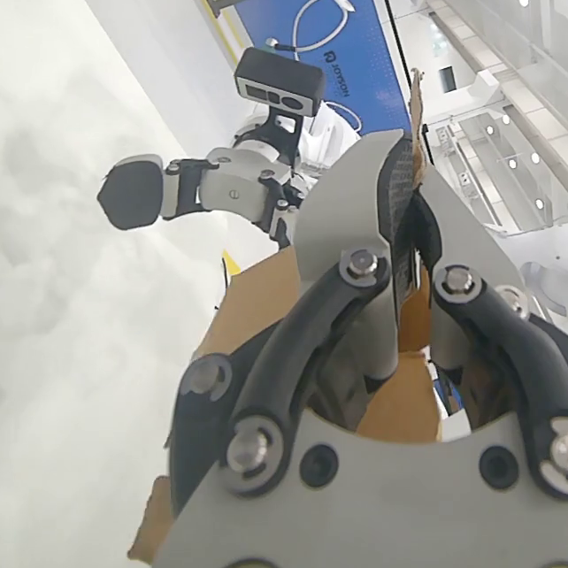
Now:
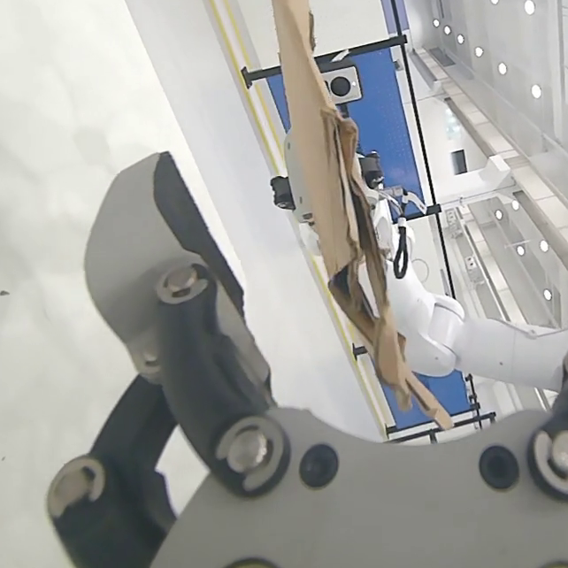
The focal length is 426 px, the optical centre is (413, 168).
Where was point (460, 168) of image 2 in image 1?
[449, 86]
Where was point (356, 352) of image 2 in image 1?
hidden
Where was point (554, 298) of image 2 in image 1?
[545, 207]
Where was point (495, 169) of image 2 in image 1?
[484, 84]
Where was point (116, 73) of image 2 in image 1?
[47, 18]
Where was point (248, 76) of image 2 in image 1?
[214, 4]
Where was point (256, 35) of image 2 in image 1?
out of view
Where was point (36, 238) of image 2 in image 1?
out of view
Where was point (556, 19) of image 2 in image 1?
out of view
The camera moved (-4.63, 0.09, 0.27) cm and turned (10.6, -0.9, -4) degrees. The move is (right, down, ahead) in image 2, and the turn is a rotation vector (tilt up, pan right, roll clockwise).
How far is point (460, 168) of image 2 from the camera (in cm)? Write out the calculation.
Same point in image 1: (449, 86)
Lens distortion: small
With the camera's turn undone = (449, 86) rotated by (-10.6, 0.9, 4) degrees = (458, 169)
Disparity in x = 458 - 460 = -2 px, too small to triangulate
Estimated depth ≈ 732.7 cm
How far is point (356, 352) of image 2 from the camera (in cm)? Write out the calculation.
Same point in image 1: hidden, so can't triangulate
Estimated depth ≈ 414.2 cm
